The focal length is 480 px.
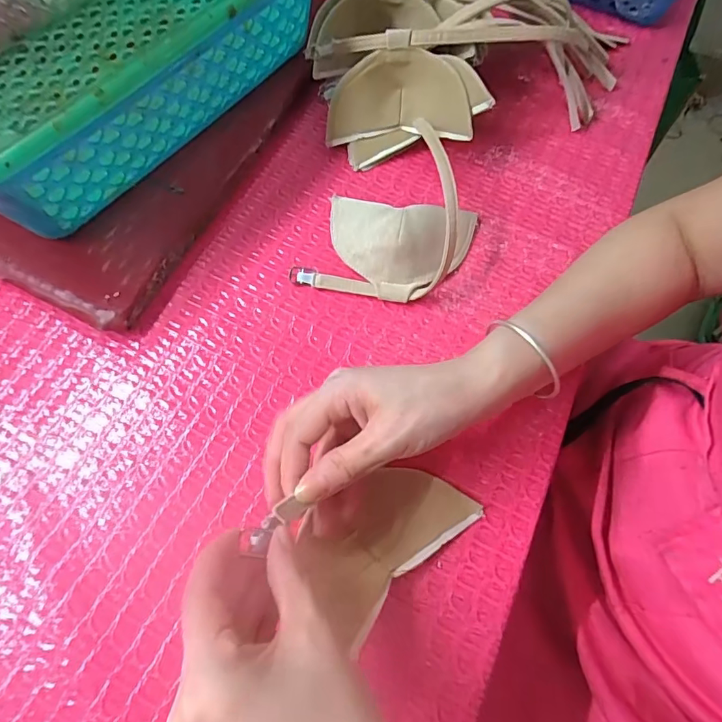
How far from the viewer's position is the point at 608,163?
1.359ft

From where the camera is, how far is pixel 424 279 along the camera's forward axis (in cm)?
36.5

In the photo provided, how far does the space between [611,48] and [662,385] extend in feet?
1.186

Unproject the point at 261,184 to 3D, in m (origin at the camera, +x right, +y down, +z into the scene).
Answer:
(-0.087, -0.156, 0.414)

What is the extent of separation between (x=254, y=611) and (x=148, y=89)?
32.9cm

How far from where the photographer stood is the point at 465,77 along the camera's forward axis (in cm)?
36.6

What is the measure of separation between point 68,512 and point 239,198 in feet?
0.868

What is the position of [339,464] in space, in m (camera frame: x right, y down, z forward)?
(-0.010, 0.051, 0.245)

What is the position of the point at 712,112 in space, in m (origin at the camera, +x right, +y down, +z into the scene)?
(1.120, -0.792, 1.424)

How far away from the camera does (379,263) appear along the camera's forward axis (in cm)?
36.0

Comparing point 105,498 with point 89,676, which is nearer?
point 89,676

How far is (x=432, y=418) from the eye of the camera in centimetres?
24.3

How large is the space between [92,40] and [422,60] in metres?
0.305

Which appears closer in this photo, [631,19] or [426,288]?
[426,288]

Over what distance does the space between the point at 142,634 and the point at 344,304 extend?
0.243 meters

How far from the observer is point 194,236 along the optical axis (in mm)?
389

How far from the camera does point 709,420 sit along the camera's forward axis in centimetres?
26.1

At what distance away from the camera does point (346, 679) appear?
0.186 m

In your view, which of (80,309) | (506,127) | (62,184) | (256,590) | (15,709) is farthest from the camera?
(506,127)

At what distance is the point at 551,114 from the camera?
435 millimetres

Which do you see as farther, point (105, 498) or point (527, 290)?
point (527, 290)

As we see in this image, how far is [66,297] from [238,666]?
297 millimetres

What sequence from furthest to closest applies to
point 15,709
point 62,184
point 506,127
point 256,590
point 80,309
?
point 506,127 → point 80,309 → point 62,184 → point 15,709 → point 256,590
